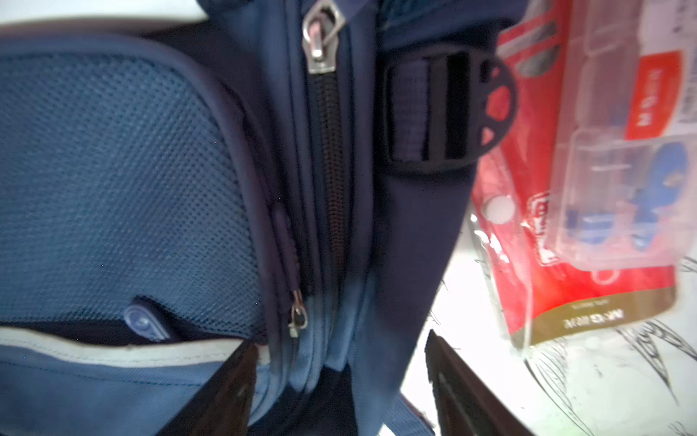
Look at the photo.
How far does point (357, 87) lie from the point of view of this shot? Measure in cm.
It's 7.8 cm away.

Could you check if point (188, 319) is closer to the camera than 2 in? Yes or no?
No.

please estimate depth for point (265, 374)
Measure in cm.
The camera is 10.3 cm from point (265, 374).

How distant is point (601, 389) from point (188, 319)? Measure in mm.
Roughly 230 mm.

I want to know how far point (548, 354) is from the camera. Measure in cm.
That's 14.3 cm.

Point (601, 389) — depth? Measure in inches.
It's roughly 5.8 in from the lens.

